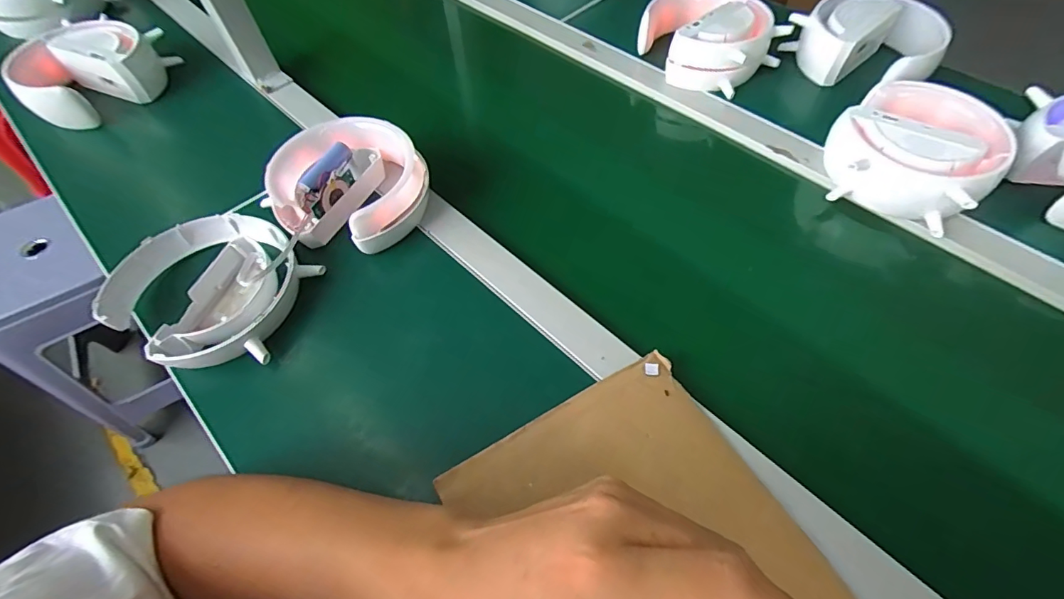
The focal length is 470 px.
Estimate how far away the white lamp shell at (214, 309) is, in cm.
44.4
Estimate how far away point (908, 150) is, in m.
0.45
